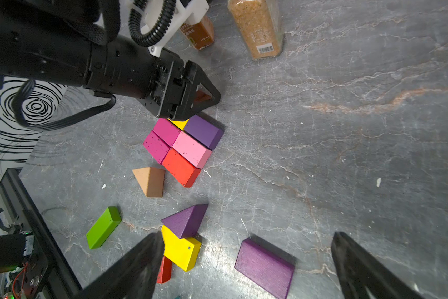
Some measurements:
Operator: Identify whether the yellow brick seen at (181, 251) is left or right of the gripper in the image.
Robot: Left.
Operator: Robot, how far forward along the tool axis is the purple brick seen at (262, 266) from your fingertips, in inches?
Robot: 1.8 inches.
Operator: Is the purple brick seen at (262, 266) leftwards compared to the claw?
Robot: No.
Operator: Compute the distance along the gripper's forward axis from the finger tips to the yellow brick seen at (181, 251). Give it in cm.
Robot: 7.8 centimeters.
